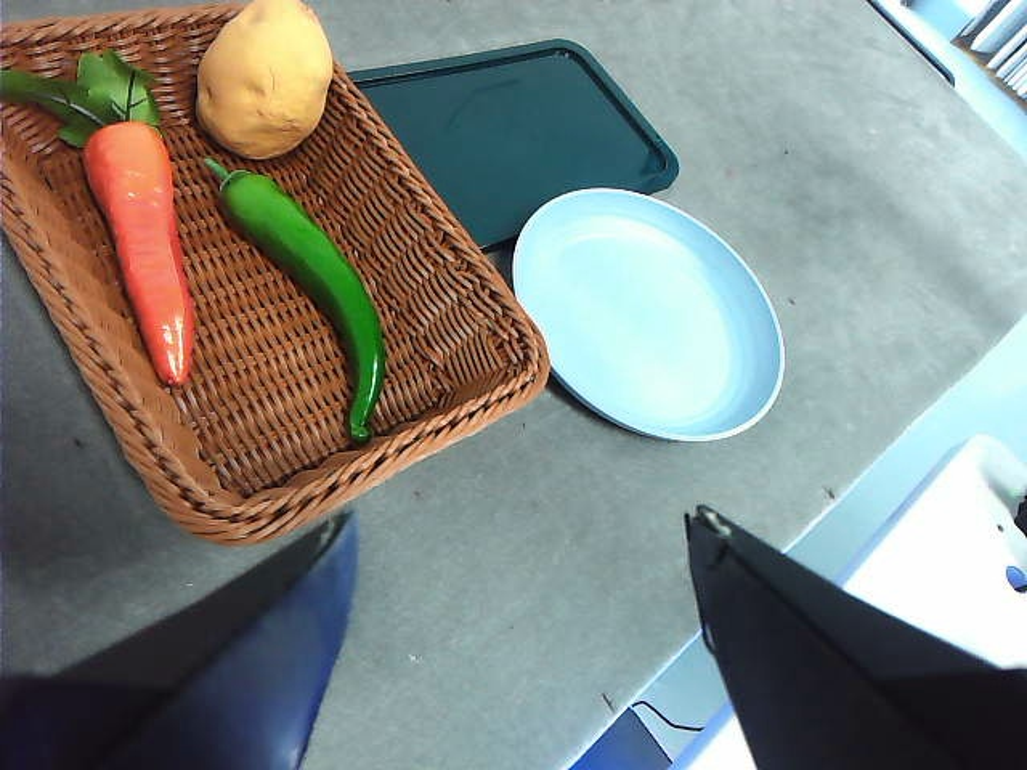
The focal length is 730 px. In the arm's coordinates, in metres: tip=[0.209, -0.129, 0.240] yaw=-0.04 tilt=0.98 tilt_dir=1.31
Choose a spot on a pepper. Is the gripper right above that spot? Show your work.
Pepper: pixel (313, 281)
Going straight down, the gripper lands at: (358, 732)
Offset right in the picture: about -0.054 m
Offset up in the picture: about 0.206 m
Picture right, in the arm's axes = (cos(yaw), sin(yaw)) = (cos(-0.04), sin(-0.04)) = (0.999, -0.040)
Picture up, in the arm's axes = (-sin(yaw), cos(yaw)) = (0.040, 0.999)
Move = offset right * picture right + offset up * picture up = -0.054 * (0.999, -0.040) + 0.206 * (0.040, 0.999) = (-0.046, 0.208) m
Goal = tip + move = (0.209, -0.129) + (-0.046, 0.208) = (0.163, 0.079) m
Length of the move = sqrt((-0.046)^2 + 0.208^2) = 0.213 m
Lined up (within 0.02 m)? 0.213 >= 0.02, so no
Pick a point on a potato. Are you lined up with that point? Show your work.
Potato: pixel (265, 72)
Going straight down, the gripper lands at: (358, 732)
Offset right in the picture: about -0.096 m
Offset up in the picture: about 0.294 m
Picture right, in the arm's axes = (cos(yaw), sin(yaw)) = (cos(-0.04), sin(-0.04)) = (0.999, -0.040)
Picture up, in the arm's axes = (-sin(yaw), cos(yaw)) = (0.040, 0.999)
Move = offset right * picture right + offset up * picture up = -0.096 * (0.999, -0.040) + 0.294 * (0.040, 0.999) = (-0.084, 0.298) m
Goal = tip + move = (0.209, -0.129) + (-0.084, 0.298) = (0.125, 0.169) m
Length of the move = sqrt((-0.084)^2 + 0.298^2) = 0.310 m
Lined up (within 0.02 m)? 0.310 >= 0.02, so no
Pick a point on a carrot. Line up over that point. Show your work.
Carrot: pixel (146, 241)
Going straight down, the gripper lands at: (358, 732)
Offset right in the picture: about -0.131 m
Offset up in the picture: about 0.199 m
Picture right, in the arm's axes = (cos(yaw), sin(yaw)) = (cos(-0.04), sin(-0.04)) = (0.999, -0.040)
Picture up, in the arm's axes = (-sin(yaw), cos(yaw)) = (0.040, 0.999)
Move = offset right * picture right + offset up * picture up = -0.131 * (0.999, -0.040) + 0.199 * (0.040, 0.999) = (-0.123, 0.204) m
Goal = tip + move = (0.209, -0.129) + (-0.123, 0.204) = (0.086, 0.075) m
Length of the move = sqrt((-0.123)^2 + 0.204^2) = 0.238 m
Already lined up (within 0.02 m)? 0.238 >= 0.02, so no
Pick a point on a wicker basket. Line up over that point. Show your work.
Wicker basket: pixel (483, 329)
Going straight down, the gripper lands at: (358, 732)
Offset right in the picture: about 0.035 m
Offset up in the picture: about 0.188 m
Picture right, in the arm's axes = (cos(yaw), sin(yaw)) = (cos(-0.04), sin(-0.04)) = (0.999, -0.040)
Picture up, in the arm's axes = (-sin(yaw), cos(yaw)) = (0.040, 0.999)
Move = offset right * picture right + offset up * picture up = 0.035 * (0.999, -0.040) + 0.188 * (0.040, 0.999) = (0.042, 0.186) m
Goal = tip + move = (0.209, -0.129) + (0.042, 0.186) = (0.251, 0.057) m
Length of the move = sqrt(0.042^2 + 0.186^2) = 0.191 m
Already lined up (within 0.02 m)? 0.191 >= 0.02, so no
